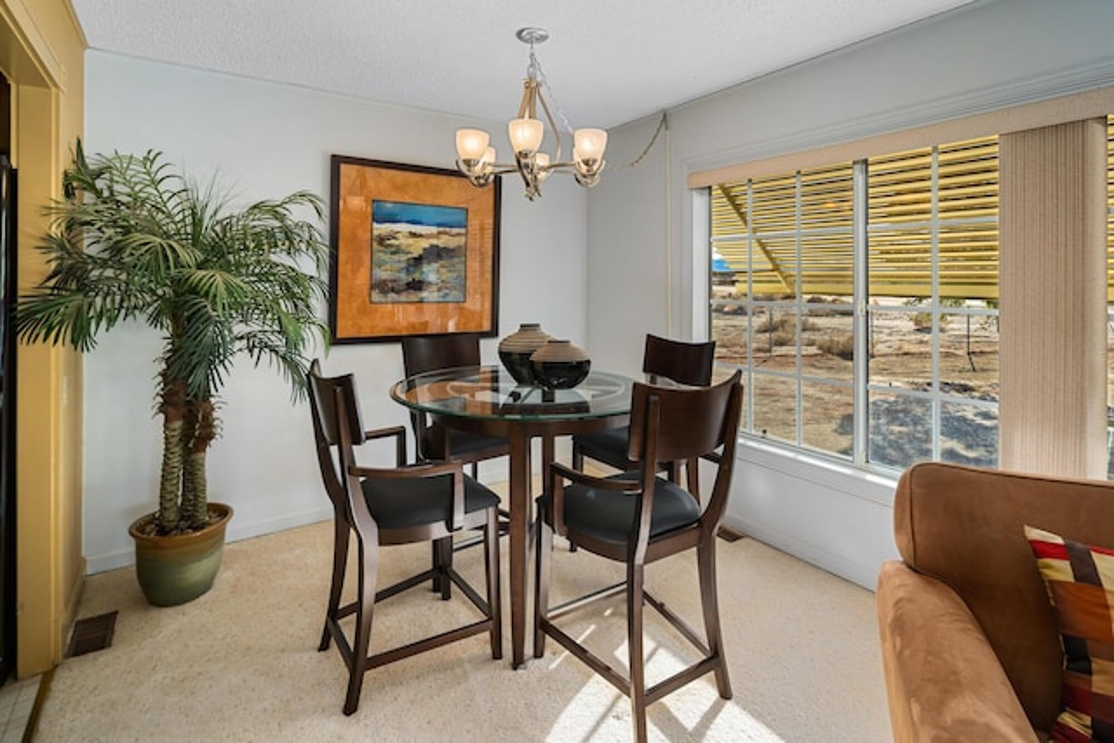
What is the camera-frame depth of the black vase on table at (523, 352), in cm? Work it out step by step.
Edge pixels: (524, 323), (524, 385)
Real size across the line of sight ≈ 26.5 cm
Size in pixels = 385 − 323 = 62 px
Focal length ≈ 600 px
Depth = focal length × real size / size in pixels = 600 × 26.5 / 62 = 256.5 cm
